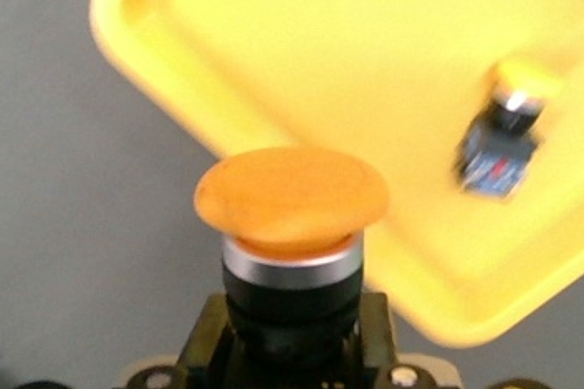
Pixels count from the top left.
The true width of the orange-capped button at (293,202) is 4 centimetres.
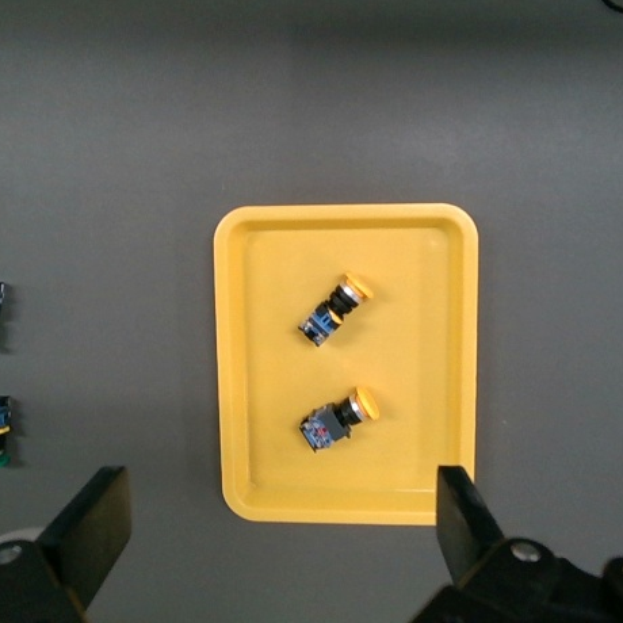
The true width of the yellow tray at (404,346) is 26 centimetres.
